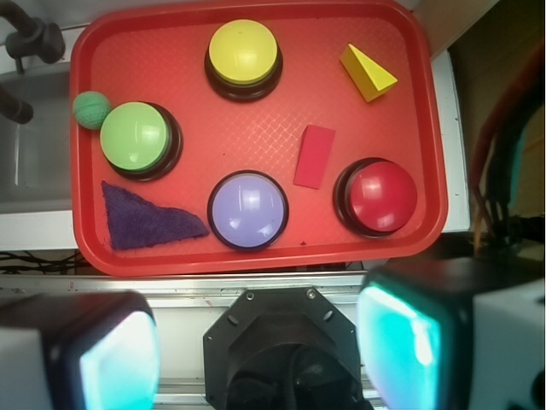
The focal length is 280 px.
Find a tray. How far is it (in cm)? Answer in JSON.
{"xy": [256, 128], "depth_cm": 32.9}
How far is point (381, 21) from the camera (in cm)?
33.1
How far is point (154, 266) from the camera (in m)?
0.310
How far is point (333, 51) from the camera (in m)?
0.329
